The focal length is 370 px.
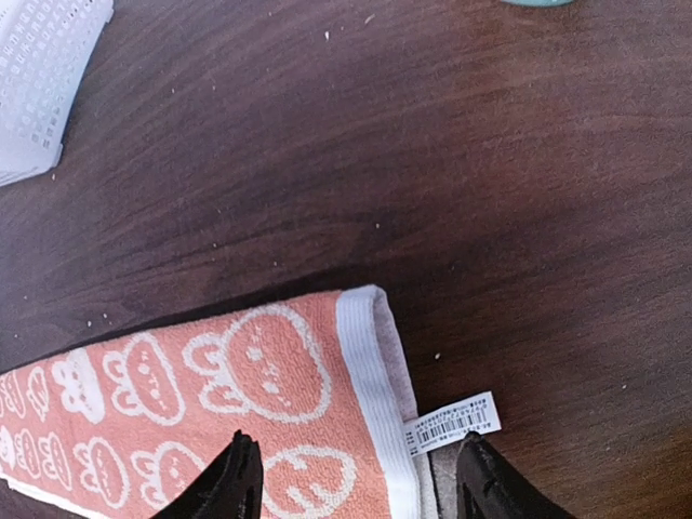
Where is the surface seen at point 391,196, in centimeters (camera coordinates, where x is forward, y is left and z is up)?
(14.4, -1.6, 2.4)

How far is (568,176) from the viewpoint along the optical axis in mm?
122

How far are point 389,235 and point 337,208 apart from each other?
2.5 centimetres

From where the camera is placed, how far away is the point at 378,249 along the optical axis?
14.3 cm

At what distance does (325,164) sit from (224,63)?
0.10 meters

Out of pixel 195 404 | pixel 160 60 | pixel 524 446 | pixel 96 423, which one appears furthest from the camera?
pixel 160 60

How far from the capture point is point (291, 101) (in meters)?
0.17

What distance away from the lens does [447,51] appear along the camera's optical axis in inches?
5.66

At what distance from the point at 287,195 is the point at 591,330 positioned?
136mm

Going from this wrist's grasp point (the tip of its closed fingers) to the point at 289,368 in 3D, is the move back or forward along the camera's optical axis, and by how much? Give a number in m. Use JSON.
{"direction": "forward", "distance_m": 0.035}

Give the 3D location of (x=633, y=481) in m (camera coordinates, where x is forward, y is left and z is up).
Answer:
(0.096, -0.111, -0.089)

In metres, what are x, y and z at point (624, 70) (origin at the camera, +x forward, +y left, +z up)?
(0.116, -0.121, 0.082)

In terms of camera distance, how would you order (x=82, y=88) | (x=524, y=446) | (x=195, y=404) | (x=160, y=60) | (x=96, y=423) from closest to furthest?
(x=524, y=446) → (x=195, y=404) → (x=96, y=423) → (x=160, y=60) → (x=82, y=88)

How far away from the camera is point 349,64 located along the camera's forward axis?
0.521 feet

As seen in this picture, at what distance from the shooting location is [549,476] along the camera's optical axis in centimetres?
10.9

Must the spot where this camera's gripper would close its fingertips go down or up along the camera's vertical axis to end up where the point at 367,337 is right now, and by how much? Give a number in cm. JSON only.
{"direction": "up", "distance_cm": 2.9}

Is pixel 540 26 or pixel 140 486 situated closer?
pixel 540 26

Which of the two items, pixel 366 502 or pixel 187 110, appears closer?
pixel 366 502

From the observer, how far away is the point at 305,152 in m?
0.16

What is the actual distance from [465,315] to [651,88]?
0.13 metres

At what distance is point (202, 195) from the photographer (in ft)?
0.58

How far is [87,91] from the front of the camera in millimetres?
245

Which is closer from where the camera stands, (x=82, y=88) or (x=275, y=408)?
(x=275, y=408)

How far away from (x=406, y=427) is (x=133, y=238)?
17.9 cm

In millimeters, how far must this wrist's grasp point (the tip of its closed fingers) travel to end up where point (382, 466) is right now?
36

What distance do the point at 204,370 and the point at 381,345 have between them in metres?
0.08

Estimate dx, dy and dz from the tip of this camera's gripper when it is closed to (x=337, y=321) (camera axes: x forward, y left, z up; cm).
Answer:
(2.9, 0.6, 3.3)
